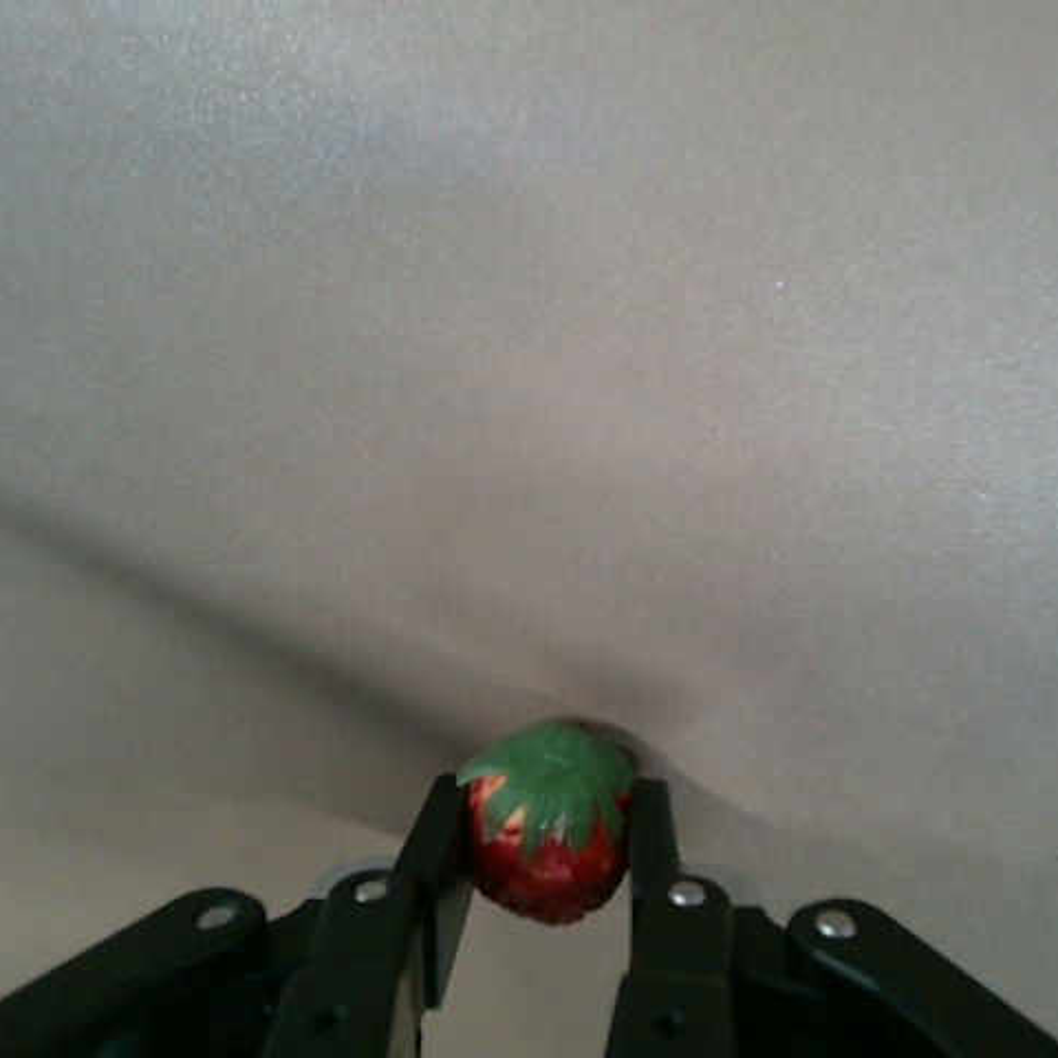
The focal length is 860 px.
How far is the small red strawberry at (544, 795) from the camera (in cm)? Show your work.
True size ≈ 3.3 cm
Opposite edges: (530, 918), (554, 721)
Apparent size = sqrt((554 - 530)^2 + (918 - 721)^2) = 198 px
Distance = focal length * true size / apparent size = 860 * 3.3 / 198 = 14.3 cm
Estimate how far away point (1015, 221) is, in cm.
13.5
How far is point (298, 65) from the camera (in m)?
0.131
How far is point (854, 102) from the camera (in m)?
0.131
